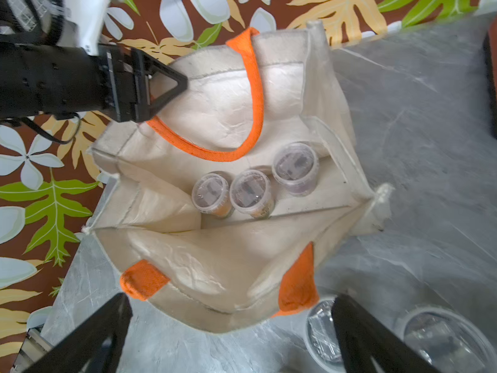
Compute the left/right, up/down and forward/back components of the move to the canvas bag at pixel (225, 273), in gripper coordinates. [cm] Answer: left by 0.6 cm, then down by 11.1 cm, then forward by 11.7 cm
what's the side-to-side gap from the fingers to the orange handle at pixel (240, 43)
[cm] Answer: right by 0.8 cm
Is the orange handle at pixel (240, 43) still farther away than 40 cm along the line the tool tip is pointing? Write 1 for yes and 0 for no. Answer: 0
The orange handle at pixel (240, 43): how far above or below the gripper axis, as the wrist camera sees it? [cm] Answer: up by 11.1 cm
